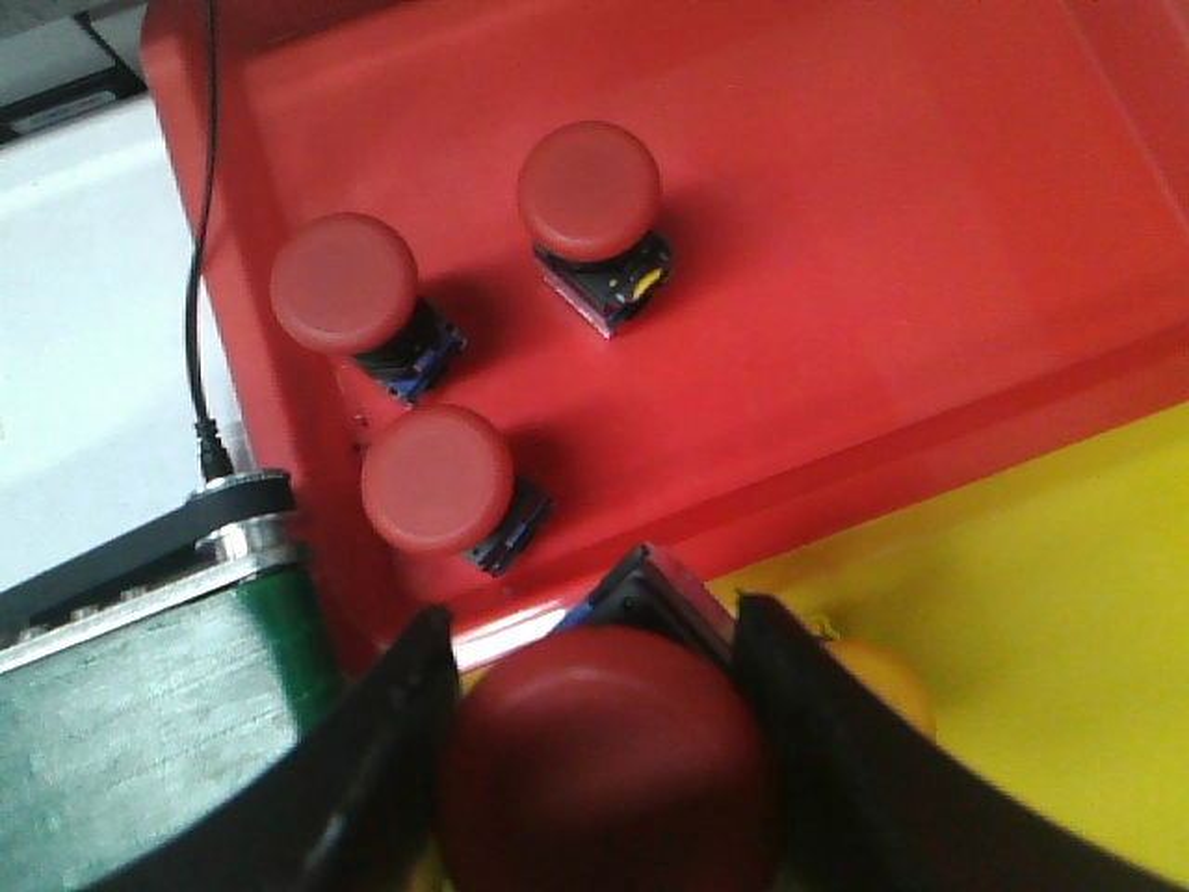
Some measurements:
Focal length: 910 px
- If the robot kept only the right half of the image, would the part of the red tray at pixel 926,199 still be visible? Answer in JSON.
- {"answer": "yes"}
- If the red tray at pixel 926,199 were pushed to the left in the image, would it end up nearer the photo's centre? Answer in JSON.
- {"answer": "yes"}
